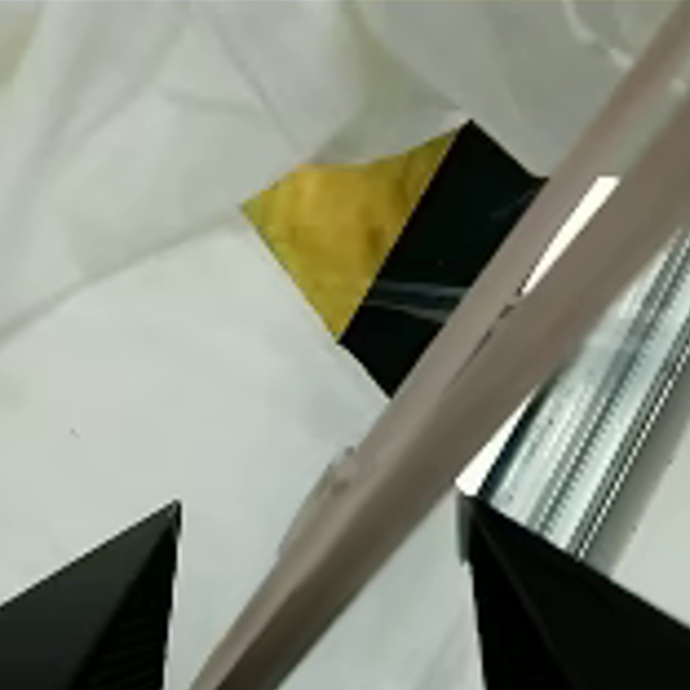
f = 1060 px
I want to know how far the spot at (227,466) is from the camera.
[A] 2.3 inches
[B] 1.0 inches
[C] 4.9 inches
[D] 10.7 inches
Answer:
[D] 10.7 inches
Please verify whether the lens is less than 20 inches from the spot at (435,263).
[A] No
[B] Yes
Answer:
[B] Yes
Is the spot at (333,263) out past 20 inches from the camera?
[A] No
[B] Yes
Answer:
[A] No
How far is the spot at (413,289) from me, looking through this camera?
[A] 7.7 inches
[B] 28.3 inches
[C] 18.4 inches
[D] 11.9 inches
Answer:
[D] 11.9 inches
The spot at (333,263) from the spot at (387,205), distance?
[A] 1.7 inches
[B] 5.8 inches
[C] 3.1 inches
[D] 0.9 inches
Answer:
[D] 0.9 inches
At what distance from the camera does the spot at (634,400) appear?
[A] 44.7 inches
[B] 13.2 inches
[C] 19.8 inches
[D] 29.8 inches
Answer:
[B] 13.2 inches
